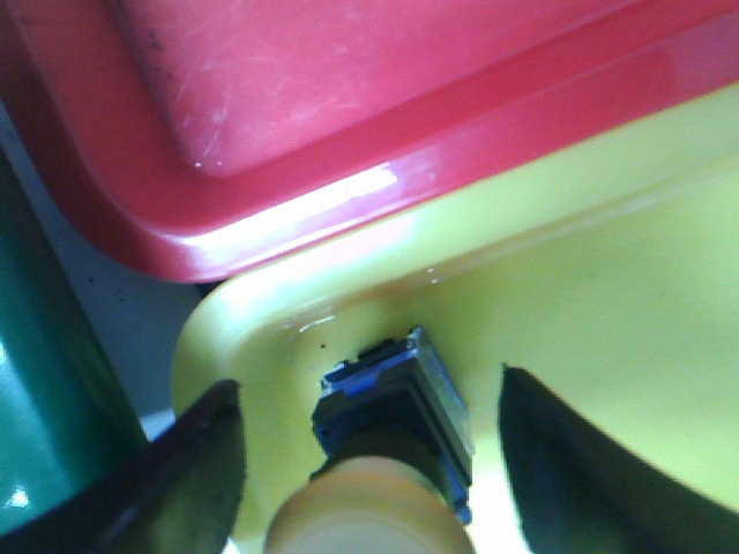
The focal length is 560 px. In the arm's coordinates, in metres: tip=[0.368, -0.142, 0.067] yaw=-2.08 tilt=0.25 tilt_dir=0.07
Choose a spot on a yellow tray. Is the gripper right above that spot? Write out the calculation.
Yellow tray: pixel (581, 266)
Where the gripper would land: (376, 418)
Gap right in the picture ≈ 0.050 m
Gap up in the picture ≈ 0.026 m
Picture right, in the arm's axes = (cos(yaw), sin(yaw)) = (cos(-2.08), sin(-2.08)) = (-0.487, -0.873)
Picture up, in the arm's axes = (-sin(yaw), cos(yaw)) = (0.873, -0.487)
Move = gap right * picture right + gap up * picture up = 0.050 * (-0.487, -0.873) + 0.026 * (0.873, -0.487) = (-0.002, -0.056) m
Target = tip + move = (0.368, -0.142) + (-0.002, -0.056) = (0.366, -0.198) m
Length of the move = sqrt((-0.002)^2 + (-0.056)^2) = 0.056 m
Lined up (within 0.02 m)? 0.056 >= 0.02, so no
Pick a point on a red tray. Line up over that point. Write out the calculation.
Red tray: pixel (209, 137)
Where the gripper would land: (376, 418)
Gap right in the picture ≈ -0.048 m
Gap up in the picture ≈ 0.061 m
Picture right, in the arm's axes = (cos(yaw), sin(yaw)) = (cos(-2.08), sin(-2.08)) = (-0.487, -0.873)
Picture up, in the arm's axes = (-sin(yaw), cos(yaw)) = (0.873, -0.487)
Move = gap right * picture right + gap up * picture up = -0.048 * (-0.487, -0.873) + 0.061 * (0.873, -0.487) = (0.077, 0.012) m
Target = tip + move = (0.368, -0.142) + (0.077, 0.012) = (0.445, -0.130) m
Length of the move = sqrt(0.077^2 + 0.012^2) = 0.078 m
Lined up already (within 0.02 m)? 0.078 >= 0.02, so no
